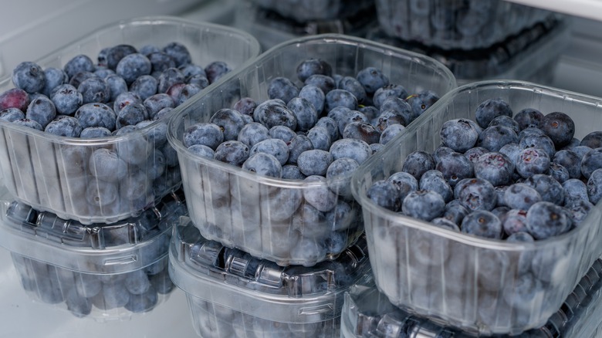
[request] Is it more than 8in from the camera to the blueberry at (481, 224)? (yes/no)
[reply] yes
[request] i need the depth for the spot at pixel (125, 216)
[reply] around 22.4in
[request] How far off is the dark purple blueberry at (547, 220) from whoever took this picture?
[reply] around 18.6in
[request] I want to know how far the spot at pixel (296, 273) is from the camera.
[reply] around 21.1in
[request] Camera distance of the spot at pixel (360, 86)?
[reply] around 24.1in
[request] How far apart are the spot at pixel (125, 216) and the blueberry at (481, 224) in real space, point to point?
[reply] around 7.1in
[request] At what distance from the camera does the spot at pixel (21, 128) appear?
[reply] around 21.8in
